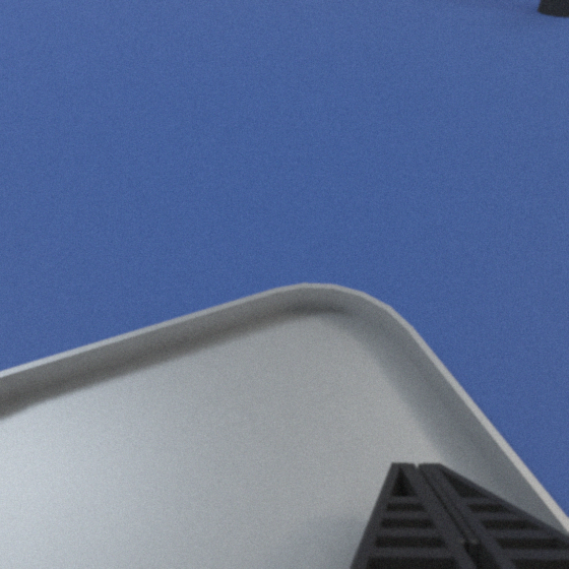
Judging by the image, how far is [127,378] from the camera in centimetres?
13.5

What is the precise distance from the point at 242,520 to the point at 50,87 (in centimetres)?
33.8

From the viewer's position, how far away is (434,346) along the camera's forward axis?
144 mm

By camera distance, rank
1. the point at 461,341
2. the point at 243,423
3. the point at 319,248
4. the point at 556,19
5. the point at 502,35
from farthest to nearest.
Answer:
the point at 556,19 → the point at 502,35 → the point at 319,248 → the point at 461,341 → the point at 243,423

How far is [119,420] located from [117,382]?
0.043 feet

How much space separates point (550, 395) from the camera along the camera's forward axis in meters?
0.131

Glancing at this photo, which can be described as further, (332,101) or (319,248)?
(332,101)

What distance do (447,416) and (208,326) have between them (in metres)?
0.078

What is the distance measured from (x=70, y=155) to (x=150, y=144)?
0.045 meters

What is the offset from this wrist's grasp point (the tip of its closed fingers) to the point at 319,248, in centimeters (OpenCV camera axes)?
(-1.5, -6.2, 8.4)

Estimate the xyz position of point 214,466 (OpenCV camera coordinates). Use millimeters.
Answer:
(-18, 48, 114)

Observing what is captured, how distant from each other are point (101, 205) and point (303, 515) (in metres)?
0.168

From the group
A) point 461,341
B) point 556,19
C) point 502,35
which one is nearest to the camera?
point 461,341

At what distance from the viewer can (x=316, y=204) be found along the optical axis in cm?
20.5

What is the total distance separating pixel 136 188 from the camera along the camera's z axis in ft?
0.718

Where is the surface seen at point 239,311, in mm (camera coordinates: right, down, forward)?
(-15, 9, 145)

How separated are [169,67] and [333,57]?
13.4 cm

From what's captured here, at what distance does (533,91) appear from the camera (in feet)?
0.969

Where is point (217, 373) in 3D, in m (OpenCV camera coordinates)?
(-0.021, 0.028, 0.135)

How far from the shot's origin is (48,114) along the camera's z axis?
0.287 meters

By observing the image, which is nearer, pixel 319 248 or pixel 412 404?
pixel 412 404

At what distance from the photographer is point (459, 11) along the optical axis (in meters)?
0.449

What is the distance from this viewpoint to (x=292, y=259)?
177 mm

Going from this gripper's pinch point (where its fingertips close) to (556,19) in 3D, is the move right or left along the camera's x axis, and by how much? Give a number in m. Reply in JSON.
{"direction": "right", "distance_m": 0.234}

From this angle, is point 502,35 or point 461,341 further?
point 502,35

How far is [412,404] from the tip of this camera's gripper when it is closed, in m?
0.032
